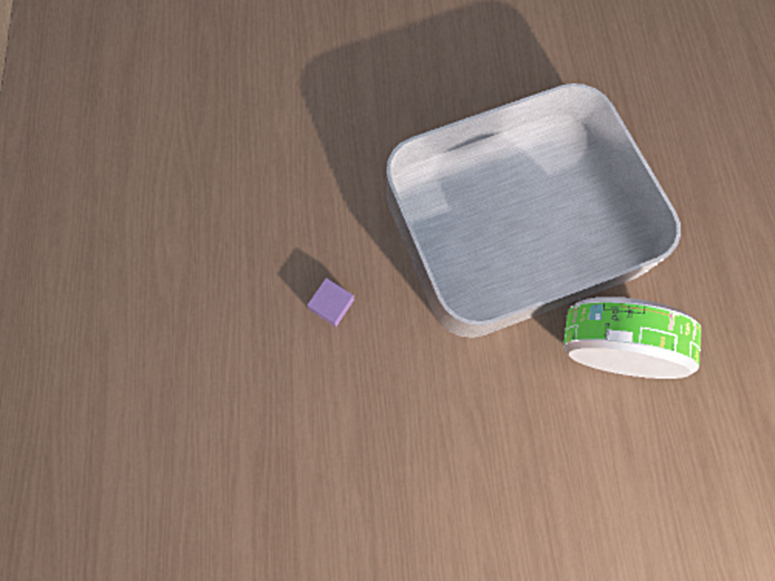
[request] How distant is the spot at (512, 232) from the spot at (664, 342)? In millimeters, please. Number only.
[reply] 149
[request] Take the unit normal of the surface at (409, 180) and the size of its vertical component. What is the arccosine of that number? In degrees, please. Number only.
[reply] 0
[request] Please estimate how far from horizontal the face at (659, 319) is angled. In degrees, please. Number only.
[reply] 4
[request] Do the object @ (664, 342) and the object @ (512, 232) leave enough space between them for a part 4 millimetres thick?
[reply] Yes
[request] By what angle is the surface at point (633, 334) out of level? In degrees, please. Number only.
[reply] 16
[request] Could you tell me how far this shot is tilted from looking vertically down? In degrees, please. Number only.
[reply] 15
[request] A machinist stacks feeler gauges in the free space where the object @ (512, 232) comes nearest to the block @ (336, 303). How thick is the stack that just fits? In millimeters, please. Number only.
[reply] 54
